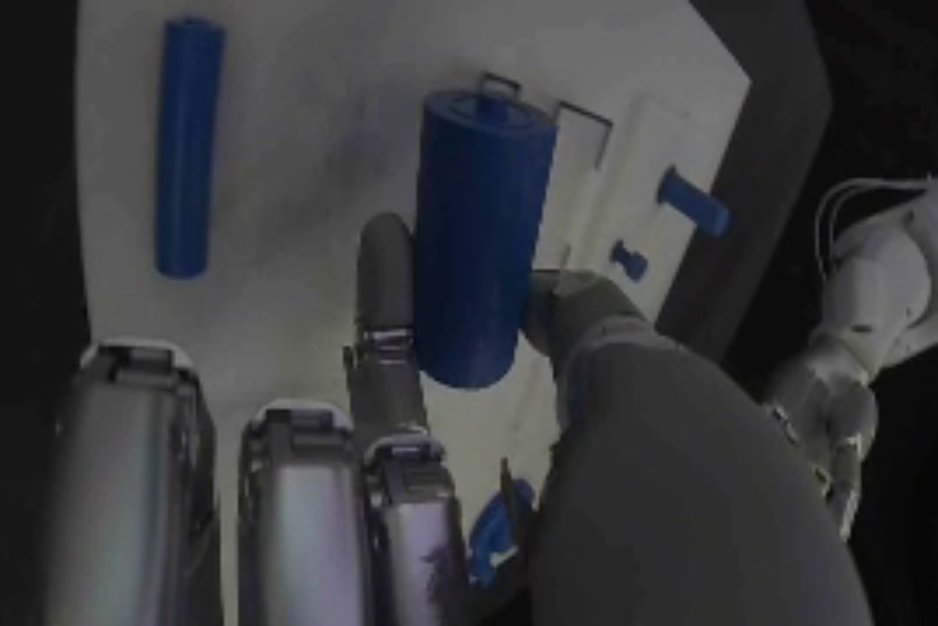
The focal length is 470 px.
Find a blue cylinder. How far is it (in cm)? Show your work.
Location: (190, 64)
Opposite edges: (176, 278), (195, 19)
Apparent size = √((195 − 176)² + (278 − 19)²) = 260 px
Actual size ≈ 5.0 cm
Depth = focal length × actual size ÷ apparent size = 470 × 5.0 ÷ 260 = 9.0 cm
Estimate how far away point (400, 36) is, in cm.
12.9
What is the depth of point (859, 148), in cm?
95.9
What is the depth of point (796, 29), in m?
0.332
